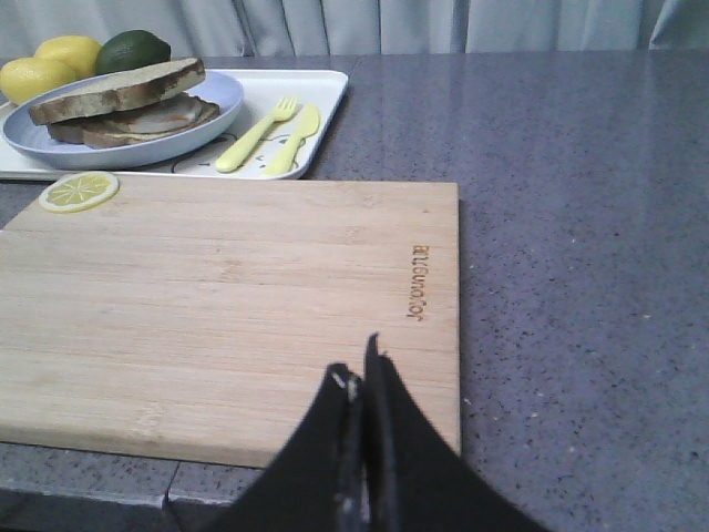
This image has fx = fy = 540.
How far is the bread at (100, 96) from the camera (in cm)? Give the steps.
Actual size ≈ 16.5 cm
Endpoints: (29, 112), (204, 73)
Size in pixels = √((204 - 29)² + (112 - 73)²) = 179 px
Depth = focal length × actual size / size in pixels = 540 × 16.5 / 179 = 49.8 cm
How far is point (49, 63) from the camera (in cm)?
60.8
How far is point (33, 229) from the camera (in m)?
0.398
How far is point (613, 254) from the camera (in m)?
0.363
